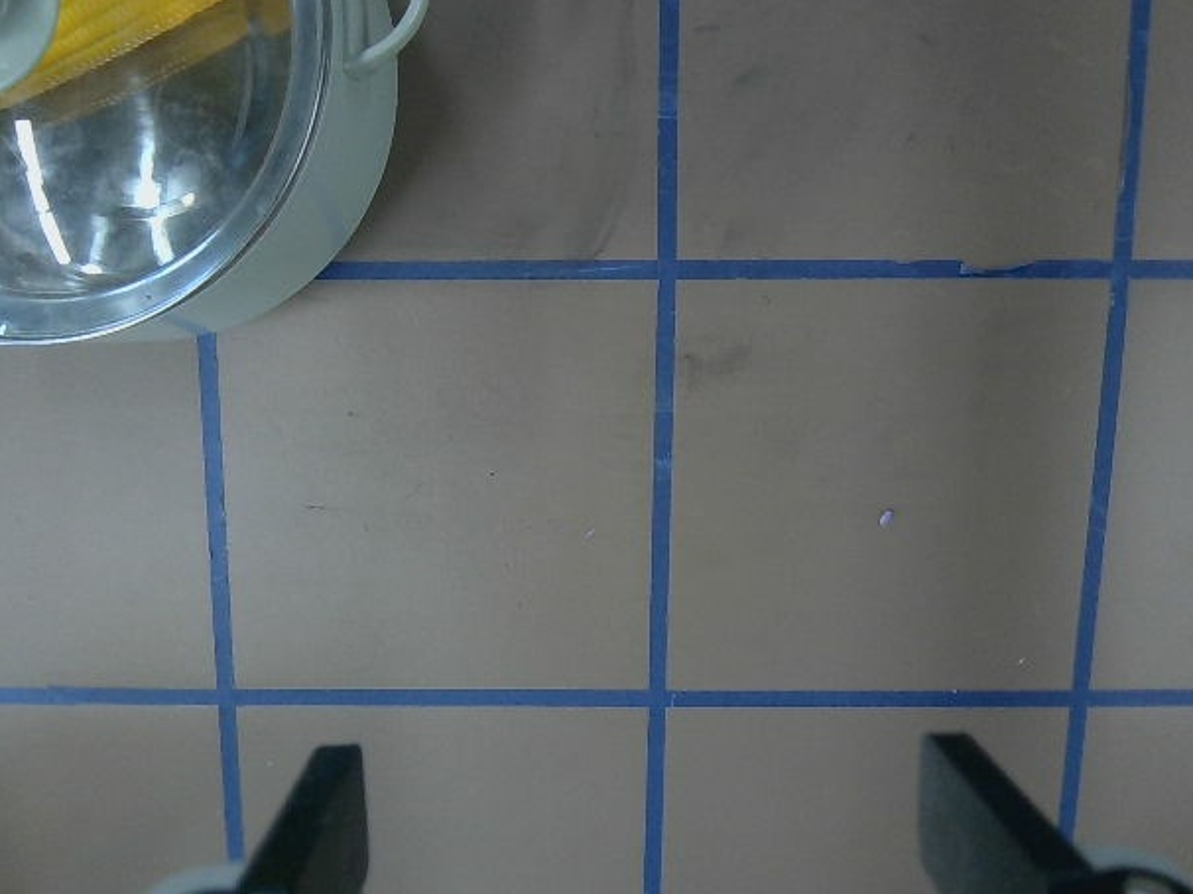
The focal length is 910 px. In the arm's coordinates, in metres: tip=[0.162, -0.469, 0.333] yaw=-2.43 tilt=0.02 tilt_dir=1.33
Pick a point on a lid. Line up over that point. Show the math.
Lid: pixel (119, 174)
Going straight down, the gripper lands at: (603, 464)
Offset right in the picture ≈ -0.224 m
Offset up in the picture ≈ 0.149 m
Picture right, in the arm's axes = (cos(yaw), sin(yaw)) = (cos(-2.43), sin(-2.43)) = (-0.757, -0.653)
Picture up, in the arm's axes = (-sin(yaw), cos(yaw)) = (0.653, -0.757)
Move = offset right × picture right + offset up × picture up = -0.224 × (-0.757, -0.653) + 0.149 × (0.653, -0.757) = (0.267, 0.033) m
Goal = tip + move = (0.162, -0.469) + (0.267, 0.033) = (0.429, -0.436) m
Distance to move = √(0.267² + 0.033²) = 0.269 m
Lined up already (within 0.02 m)? 0.269 ≥ 0.02, so no
